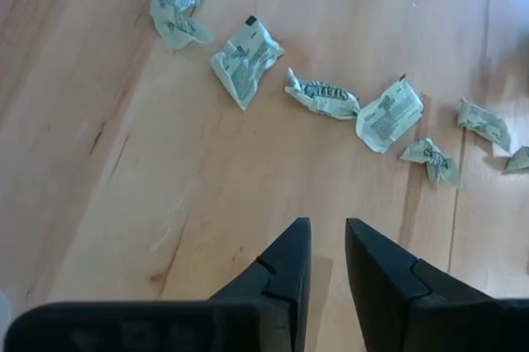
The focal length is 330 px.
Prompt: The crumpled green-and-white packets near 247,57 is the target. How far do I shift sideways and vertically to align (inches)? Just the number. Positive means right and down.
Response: -1.7, -2.2

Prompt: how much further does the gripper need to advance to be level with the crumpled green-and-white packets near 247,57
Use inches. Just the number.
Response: 4.4

